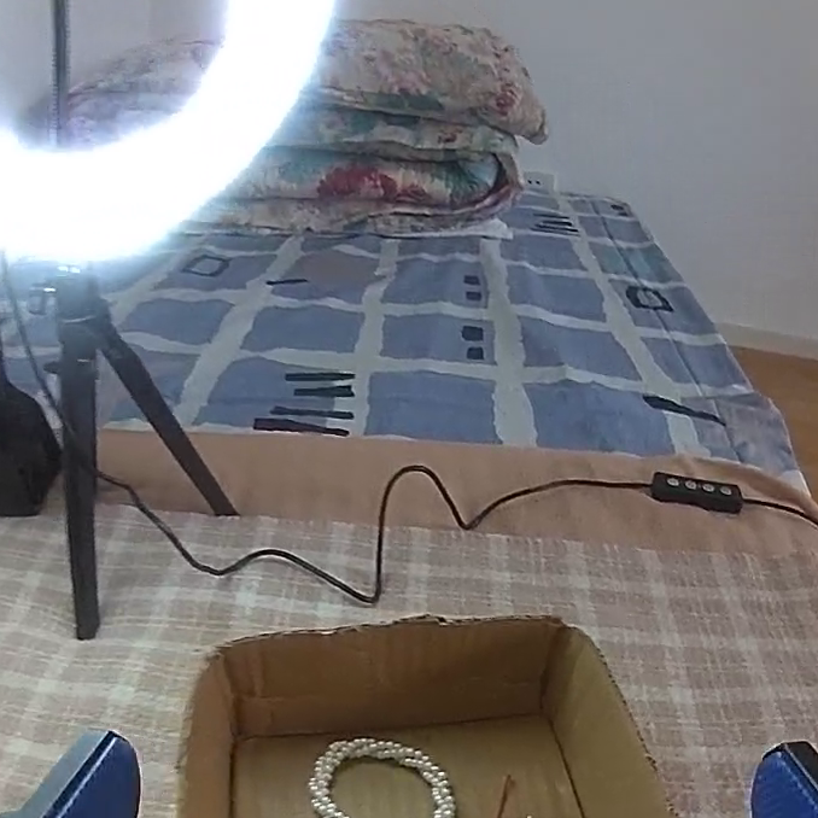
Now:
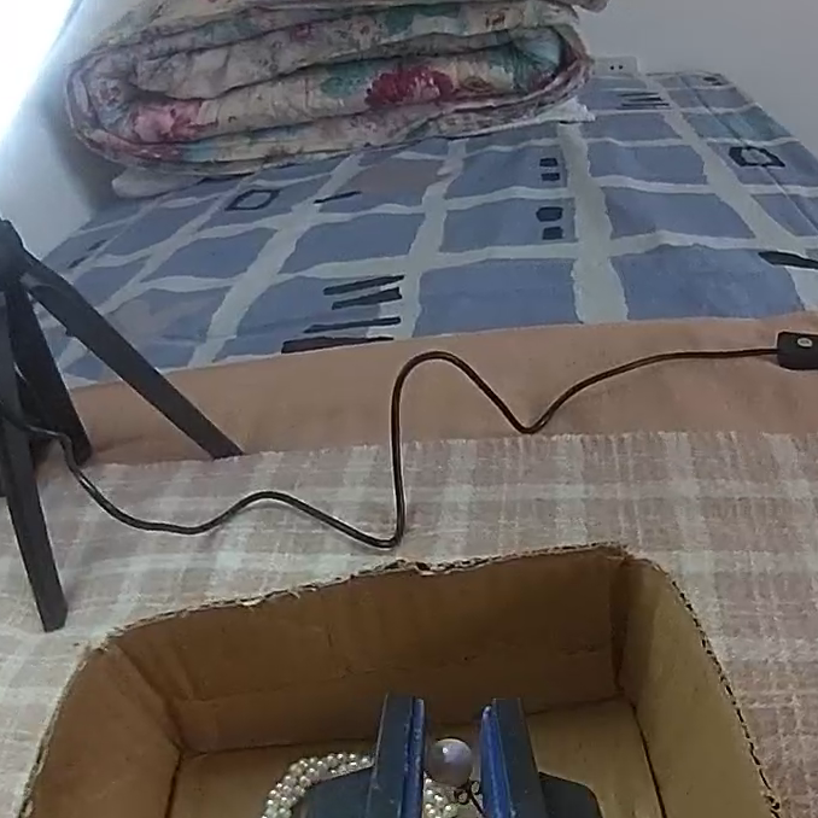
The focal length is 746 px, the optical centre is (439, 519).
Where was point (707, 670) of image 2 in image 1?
[615, 702]
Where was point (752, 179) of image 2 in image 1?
[643, 321]
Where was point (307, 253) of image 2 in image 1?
[263, 334]
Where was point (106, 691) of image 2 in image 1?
[212, 689]
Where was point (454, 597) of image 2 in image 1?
[454, 641]
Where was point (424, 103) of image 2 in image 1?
[367, 200]
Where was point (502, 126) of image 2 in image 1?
[431, 233]
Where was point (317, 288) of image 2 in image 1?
[279, 372]
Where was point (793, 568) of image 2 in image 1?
[652, 642]
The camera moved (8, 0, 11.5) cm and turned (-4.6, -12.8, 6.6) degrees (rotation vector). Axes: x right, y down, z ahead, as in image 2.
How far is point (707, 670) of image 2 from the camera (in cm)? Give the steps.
In image 1: (615, 702)
Lens distortion: too large to triangulate
Depth by eye ≈ 16.6 cm
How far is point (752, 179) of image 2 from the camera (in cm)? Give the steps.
In image 1: (643, 321)
Lens distortion: too large to triangulate
Depth by eye ≈ 64.6 cm
